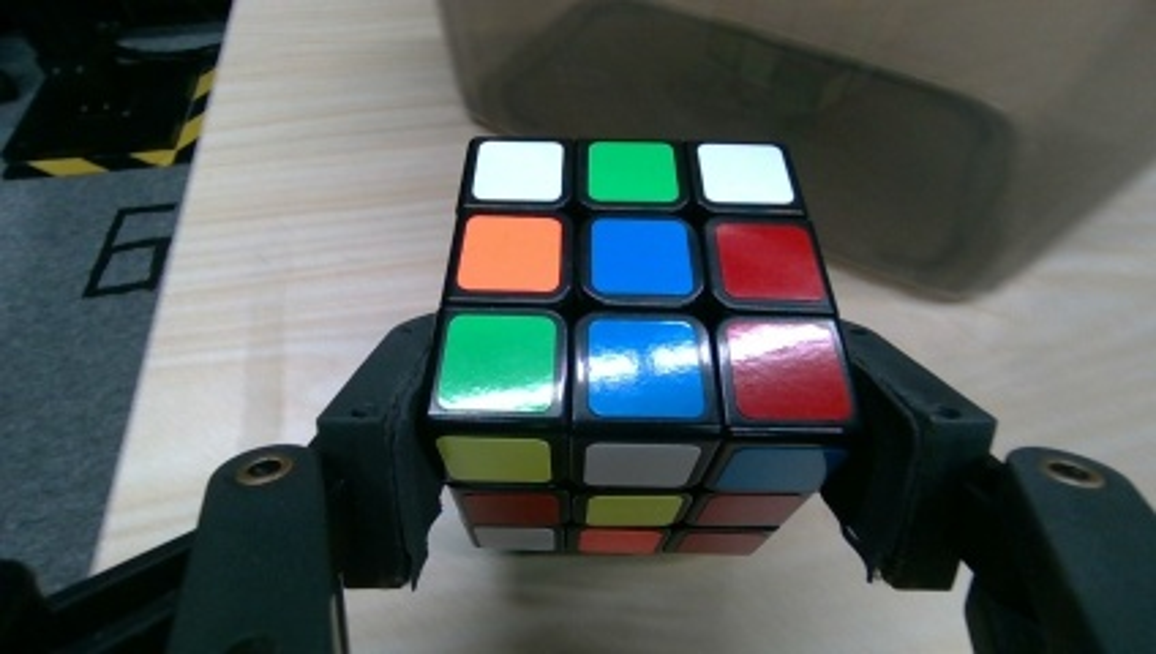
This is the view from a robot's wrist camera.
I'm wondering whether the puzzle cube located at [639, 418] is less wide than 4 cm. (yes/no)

No.

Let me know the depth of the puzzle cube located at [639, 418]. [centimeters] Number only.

7.0

